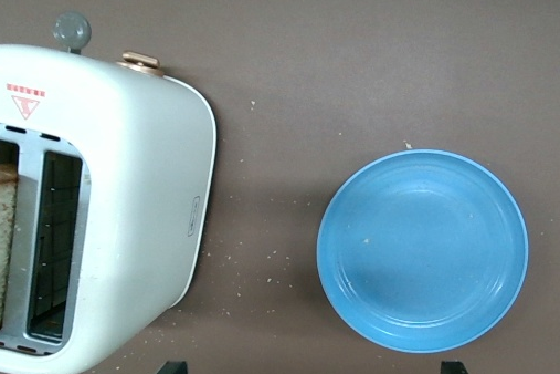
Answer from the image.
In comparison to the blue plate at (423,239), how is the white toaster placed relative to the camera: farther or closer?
closer
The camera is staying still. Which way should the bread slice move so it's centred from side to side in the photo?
right
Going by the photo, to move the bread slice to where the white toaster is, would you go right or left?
right
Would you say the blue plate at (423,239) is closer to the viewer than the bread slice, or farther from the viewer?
farther
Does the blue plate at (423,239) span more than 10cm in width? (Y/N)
Y
